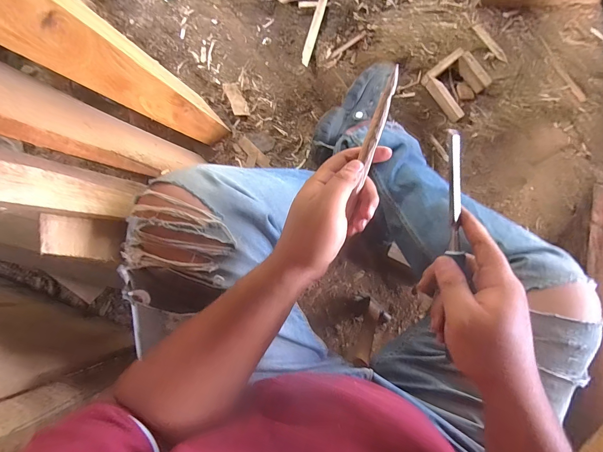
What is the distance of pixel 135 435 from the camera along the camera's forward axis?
0.951 feet

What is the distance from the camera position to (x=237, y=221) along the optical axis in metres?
0.423

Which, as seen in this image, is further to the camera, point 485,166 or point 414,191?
point 485,166

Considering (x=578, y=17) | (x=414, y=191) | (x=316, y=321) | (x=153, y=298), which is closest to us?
(x=153, y=298)

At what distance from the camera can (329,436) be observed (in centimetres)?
31.9

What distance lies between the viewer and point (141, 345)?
410 mm

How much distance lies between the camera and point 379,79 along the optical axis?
2.287ft

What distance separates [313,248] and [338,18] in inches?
32.12

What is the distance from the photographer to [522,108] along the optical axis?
0.855m

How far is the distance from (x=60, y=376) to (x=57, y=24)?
0.401 meters

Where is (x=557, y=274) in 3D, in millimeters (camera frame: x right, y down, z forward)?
(348, 66, 451)

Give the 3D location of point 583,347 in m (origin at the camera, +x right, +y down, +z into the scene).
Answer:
(0.355, 0.152, 0.417)

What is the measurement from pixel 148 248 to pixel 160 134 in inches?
22.21

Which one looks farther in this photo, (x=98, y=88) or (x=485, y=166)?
(x=485, y=166)

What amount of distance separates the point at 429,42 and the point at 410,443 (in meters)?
0.946

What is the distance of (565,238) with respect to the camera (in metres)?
0.774

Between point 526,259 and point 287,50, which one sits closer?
point 526,259

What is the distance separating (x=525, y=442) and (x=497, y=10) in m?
1.073

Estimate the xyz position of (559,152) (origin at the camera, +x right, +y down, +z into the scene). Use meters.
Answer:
(0.648, -0.186, 0.834)

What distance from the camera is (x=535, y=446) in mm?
266

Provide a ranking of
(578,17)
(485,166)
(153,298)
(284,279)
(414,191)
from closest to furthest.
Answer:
(284,279) < (153,298) < (414,191) < (485,166) < (578,17)

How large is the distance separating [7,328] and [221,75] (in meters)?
0.680

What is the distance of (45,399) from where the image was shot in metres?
0.364
